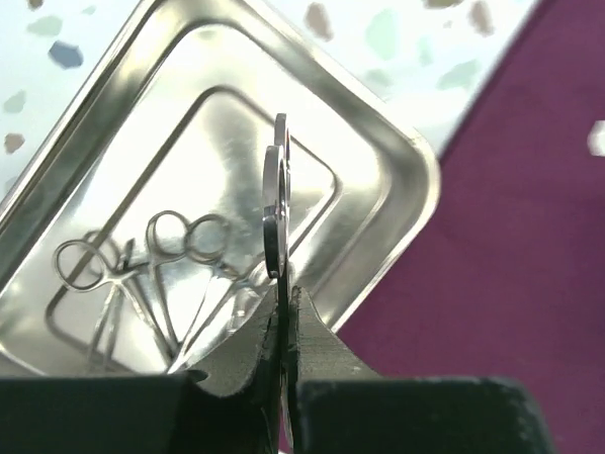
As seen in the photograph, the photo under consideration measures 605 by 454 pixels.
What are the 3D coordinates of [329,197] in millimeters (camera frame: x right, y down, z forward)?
(16, -17, 231)

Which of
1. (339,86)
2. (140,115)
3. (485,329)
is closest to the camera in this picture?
(339,86)

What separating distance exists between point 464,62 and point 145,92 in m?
0.179

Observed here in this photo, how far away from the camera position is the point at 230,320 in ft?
0.783

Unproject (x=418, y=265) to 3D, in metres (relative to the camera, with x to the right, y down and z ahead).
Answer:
(0.072, 0.024, 0.244)

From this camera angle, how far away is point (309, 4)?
210mm

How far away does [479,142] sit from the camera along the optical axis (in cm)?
23.2

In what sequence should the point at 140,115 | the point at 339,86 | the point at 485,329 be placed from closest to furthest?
the point at 339,86
the point at 140,115
the point at 485,329

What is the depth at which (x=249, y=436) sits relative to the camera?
0.167ft

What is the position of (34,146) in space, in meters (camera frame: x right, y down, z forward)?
(-0.141, -0.043, 0.209)

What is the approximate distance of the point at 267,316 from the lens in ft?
0.360

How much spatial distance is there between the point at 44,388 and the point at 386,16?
23.4 centimetres

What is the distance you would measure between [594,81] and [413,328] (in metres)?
0.188

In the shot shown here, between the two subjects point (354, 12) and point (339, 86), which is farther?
point (354, 12)

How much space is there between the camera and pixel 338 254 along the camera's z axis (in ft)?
0.779

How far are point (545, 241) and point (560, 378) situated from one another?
0.104 meters

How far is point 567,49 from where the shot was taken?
0.227 m

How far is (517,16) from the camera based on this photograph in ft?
0.730

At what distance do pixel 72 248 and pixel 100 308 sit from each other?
0.125 feet

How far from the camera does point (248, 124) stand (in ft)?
0.715

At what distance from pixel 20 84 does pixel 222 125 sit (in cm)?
10.2

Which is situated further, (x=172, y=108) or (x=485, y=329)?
(x=485, y=329)

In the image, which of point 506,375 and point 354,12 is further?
point 506,375
